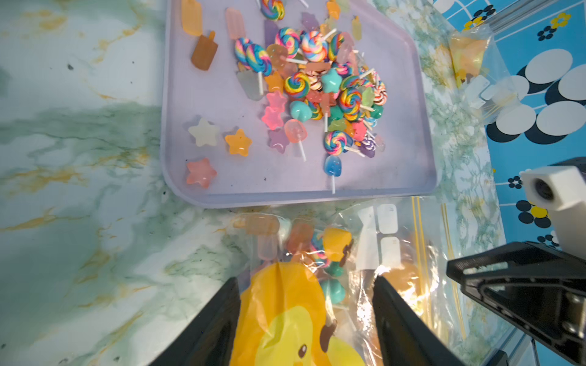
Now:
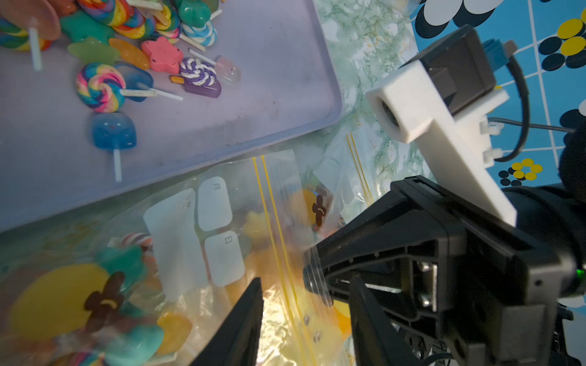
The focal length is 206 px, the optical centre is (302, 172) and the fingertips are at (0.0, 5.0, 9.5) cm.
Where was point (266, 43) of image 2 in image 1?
[397, 129]
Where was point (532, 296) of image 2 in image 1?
out of view
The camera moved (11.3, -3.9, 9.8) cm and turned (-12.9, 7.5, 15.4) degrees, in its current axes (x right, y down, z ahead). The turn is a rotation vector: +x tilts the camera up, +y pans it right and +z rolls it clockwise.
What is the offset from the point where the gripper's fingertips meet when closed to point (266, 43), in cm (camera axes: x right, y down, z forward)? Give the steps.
In image 1: (397, 129)
Lens distortion: small
With the camera's turn undone = (397, 129) rotated by (12.9, -7.5, -15.4) degrees = (352, 59)
Shift in x = 352 - 266 = 86 px
Pixels from centre = 352 - 302 = 50 px
Depth = (focal length * move right - pixels from centre * move ahead) / shift = (206 * 11.3 - 50 * 9.8) / 86 = (2327.8 - 490) / 86 = 1837.8 / 86 = 21.4 cm
Right of the camera ~ -3.8 cm
Down from the camera ~ -12.6 cm
Offset = (right, down, depth) - fingertips = (-3.8, -12.6, 21.4) - (0.0, 5.0, 9.5) = (-3.8, -17.6, 11.9) cm
If I closed now, would that point be between the fingertips? no
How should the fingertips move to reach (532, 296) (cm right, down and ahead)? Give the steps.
In image 1: out of view, so can't triangulate
Estimated depth ~ 7.9 cm
Right of the camera ~ 8.8 cm
Down from the camera ~ 4.5 cm
Offset = (right, down, depth) - fingertips = (8.8, 4.5, 7.9) - (0.0, 5.0, 9.5) = (8.8, -0.5, -1.6) cm
If I closed now, would that point be between the fingertips? no
